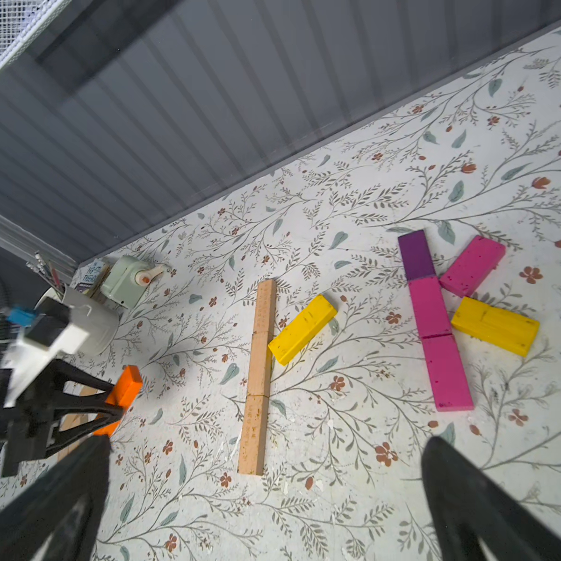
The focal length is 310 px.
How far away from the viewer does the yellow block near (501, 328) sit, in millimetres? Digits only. 278
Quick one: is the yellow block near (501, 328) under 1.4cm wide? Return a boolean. false
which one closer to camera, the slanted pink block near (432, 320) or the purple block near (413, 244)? slanted pink block
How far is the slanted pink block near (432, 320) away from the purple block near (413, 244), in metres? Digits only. 0.091
